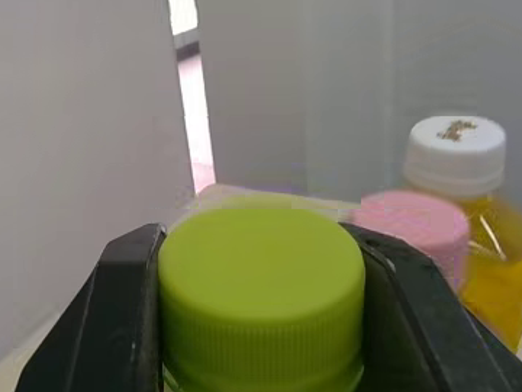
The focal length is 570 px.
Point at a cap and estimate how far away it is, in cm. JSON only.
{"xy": [261, 283], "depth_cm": 7.7}
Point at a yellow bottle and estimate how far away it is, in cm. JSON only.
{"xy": [454, 157], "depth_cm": 18.9}
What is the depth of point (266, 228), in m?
0.088
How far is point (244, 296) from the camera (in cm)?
7.5
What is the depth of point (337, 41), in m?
0.857
